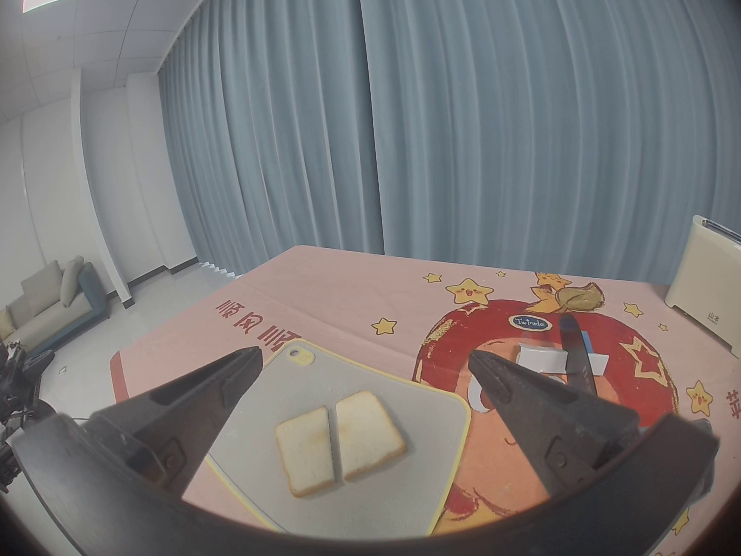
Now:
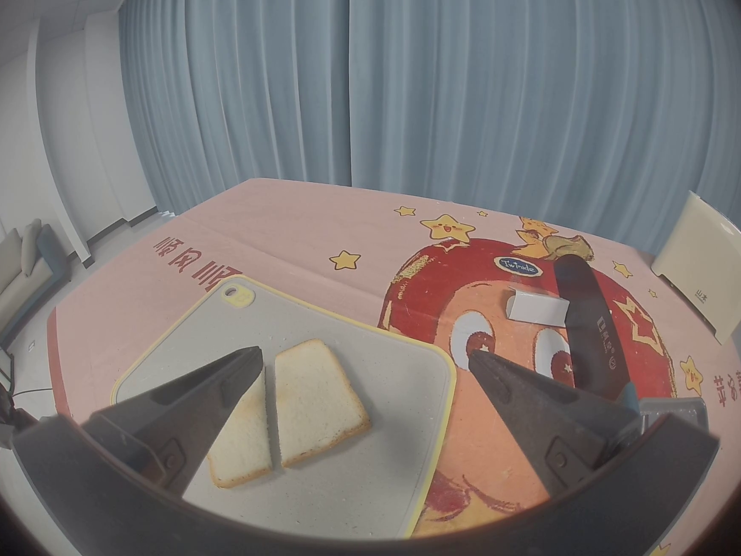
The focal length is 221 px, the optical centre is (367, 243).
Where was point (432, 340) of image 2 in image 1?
[454, 389]
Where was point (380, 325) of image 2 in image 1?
[413, 379]
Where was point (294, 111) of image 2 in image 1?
[328, 178]
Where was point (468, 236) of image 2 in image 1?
[487, 298]
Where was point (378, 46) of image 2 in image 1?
[398, 117]
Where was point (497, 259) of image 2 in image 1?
[511, 318]
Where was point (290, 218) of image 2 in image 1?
[335, 287]
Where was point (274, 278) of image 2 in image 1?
[328, 341]
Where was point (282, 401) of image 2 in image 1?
[343, 434]
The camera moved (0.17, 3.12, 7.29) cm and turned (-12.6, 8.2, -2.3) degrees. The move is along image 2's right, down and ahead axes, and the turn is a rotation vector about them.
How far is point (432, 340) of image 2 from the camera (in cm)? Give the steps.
In image 1: (454, 389)
Lens distortion: too large to triangulate
Estimated depth ≈ 17.5 cm
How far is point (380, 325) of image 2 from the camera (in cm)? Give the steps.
In image 1: (413, 379)
Lens distortion: too large to triangulate
Estimated depth ≈ 18.9 cm
